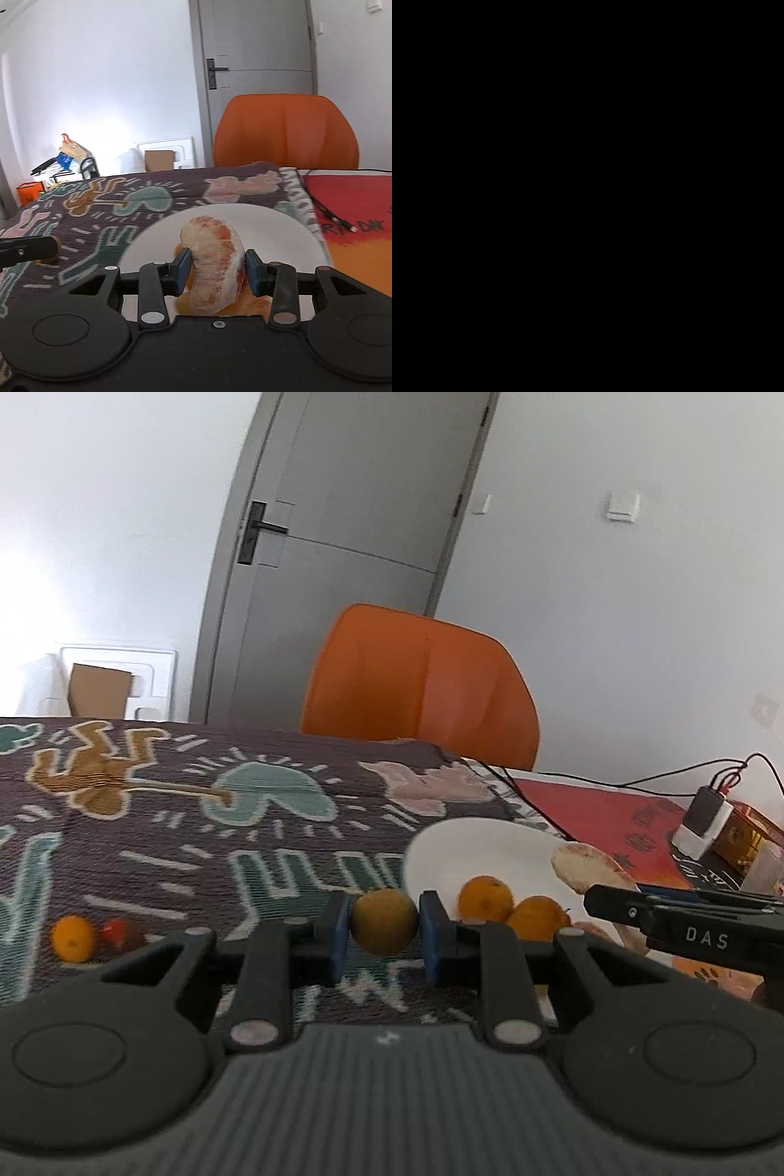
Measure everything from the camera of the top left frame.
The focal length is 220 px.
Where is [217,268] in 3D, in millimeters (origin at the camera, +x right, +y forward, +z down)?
(12, 121, 41)

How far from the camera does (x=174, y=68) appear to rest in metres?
1.468

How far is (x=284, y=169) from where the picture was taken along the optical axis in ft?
1.490

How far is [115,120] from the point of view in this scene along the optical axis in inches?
67.78

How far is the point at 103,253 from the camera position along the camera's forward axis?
29.1 centimetres

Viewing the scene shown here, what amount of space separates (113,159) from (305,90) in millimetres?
1671

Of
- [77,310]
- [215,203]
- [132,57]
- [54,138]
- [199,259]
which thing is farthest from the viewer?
[54,138]

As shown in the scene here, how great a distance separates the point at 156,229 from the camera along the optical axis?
10.60 inches

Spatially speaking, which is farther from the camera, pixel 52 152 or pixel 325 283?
pixel 52 152

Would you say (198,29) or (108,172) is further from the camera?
(108,172)

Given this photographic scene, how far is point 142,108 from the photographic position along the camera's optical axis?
1.645 meters

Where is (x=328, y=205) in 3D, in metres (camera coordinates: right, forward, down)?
(0.220, 0.328, 0.015)

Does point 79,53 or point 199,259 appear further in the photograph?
point 79,53

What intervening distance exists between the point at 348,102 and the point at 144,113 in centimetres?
144.0

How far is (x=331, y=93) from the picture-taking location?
1136mm

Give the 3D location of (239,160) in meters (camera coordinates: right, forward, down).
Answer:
(0.135, 0.683, -0.111)

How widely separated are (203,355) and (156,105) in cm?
177.1

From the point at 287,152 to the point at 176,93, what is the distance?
1155 mm

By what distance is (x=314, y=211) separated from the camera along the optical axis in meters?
0.290

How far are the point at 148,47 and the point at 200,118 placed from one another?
701 mm

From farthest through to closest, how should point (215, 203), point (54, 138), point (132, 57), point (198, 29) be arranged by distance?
point (54, 138)
point (132, 57)
point (198, 29)
point (215, 203)

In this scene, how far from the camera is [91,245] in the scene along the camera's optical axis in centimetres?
31.1

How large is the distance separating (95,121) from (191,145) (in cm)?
88.3
